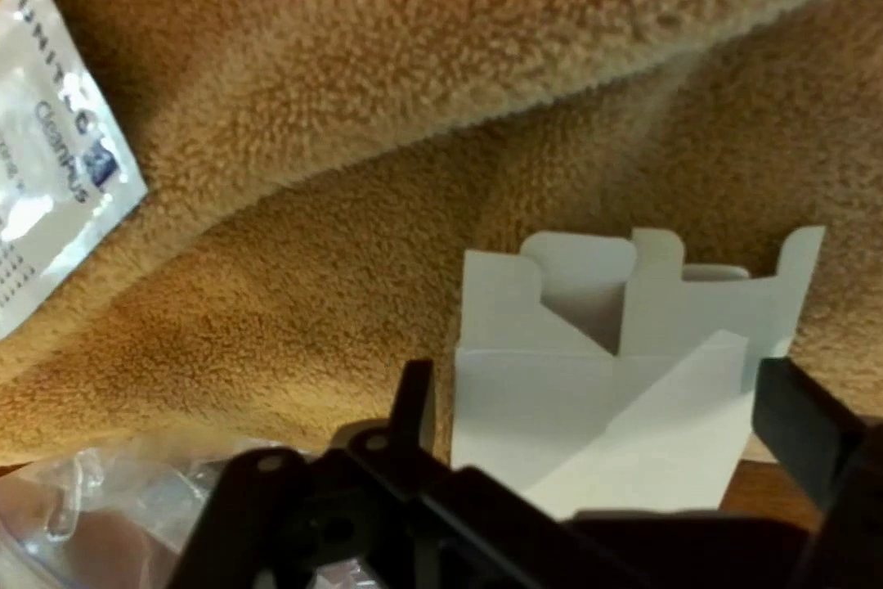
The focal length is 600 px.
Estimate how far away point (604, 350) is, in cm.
15.1
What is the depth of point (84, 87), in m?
0.13
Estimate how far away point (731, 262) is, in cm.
15.8
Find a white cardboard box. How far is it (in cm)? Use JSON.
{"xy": [531, 409], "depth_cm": 15.5}
